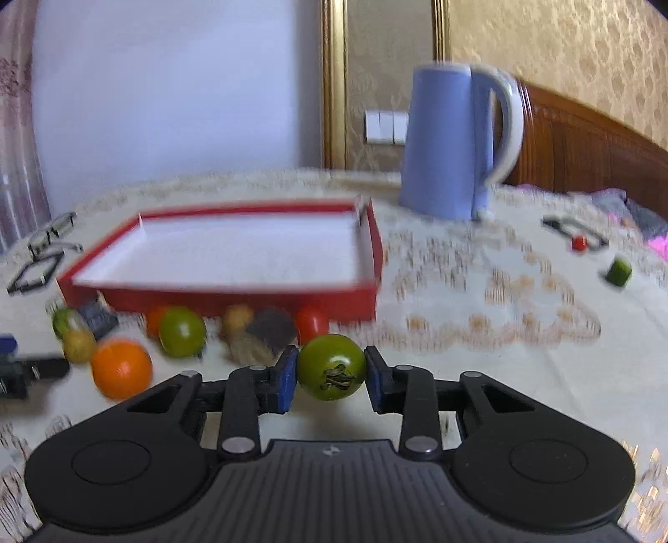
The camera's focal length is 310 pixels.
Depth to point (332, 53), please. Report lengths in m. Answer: About 0.721 metres from the camera.
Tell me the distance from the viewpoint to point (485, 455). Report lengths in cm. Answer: It's roughly 4.9 centimetres from the lens.
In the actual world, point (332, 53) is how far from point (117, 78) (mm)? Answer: That's roughly 760 millimetres.
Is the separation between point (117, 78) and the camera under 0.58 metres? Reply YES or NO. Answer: NO.
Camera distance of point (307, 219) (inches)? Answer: It's 14.7 inches away.
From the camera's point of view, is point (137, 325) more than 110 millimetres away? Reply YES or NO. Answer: YES.
